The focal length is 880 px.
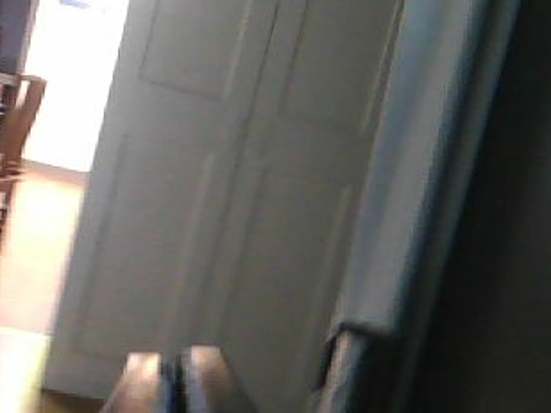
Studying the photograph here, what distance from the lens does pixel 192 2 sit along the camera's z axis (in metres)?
2.631

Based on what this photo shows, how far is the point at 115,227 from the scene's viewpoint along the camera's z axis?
2.764 metres

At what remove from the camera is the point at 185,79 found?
2.677 meters

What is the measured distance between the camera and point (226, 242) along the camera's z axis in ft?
9.157

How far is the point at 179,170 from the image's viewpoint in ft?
8.988

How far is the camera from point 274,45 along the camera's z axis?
8.721 feet

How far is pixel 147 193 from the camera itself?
2755 millimetres

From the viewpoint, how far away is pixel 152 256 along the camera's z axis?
2.814m
